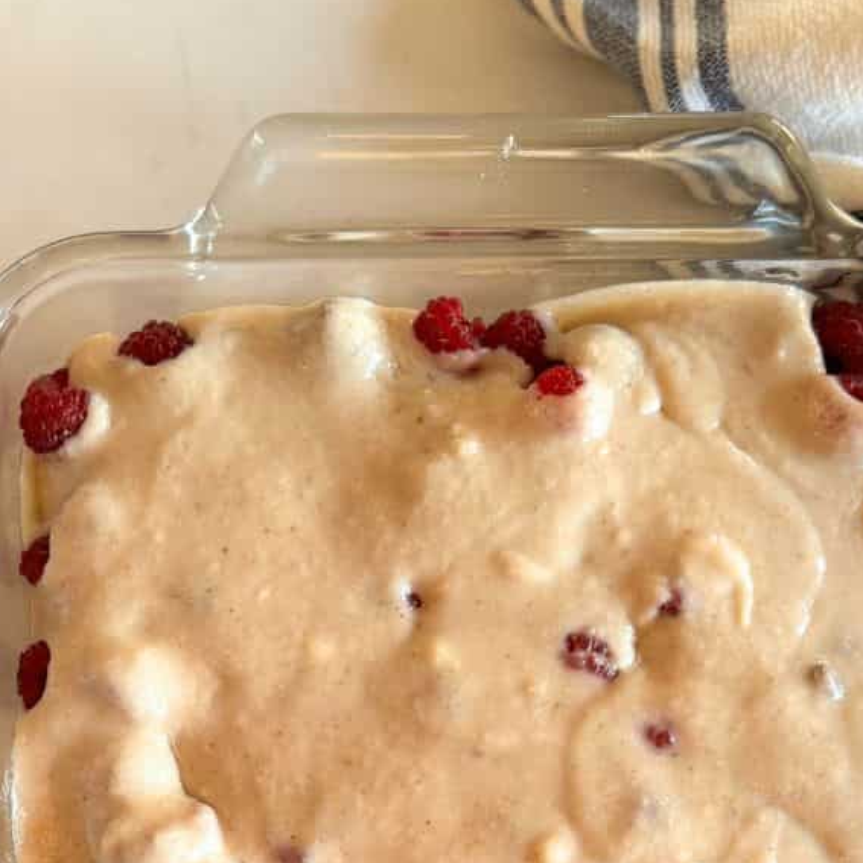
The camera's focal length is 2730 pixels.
The true length of the glass dish handle at 521,183, not its pixel size, is 12.6 centimetres.
The glass dish handle at 521,183 has a depth from the camera of 54.7 centimetres.
Looking through the camera, the pale cake batter at 507,822 is about 51.8 centimetres away.
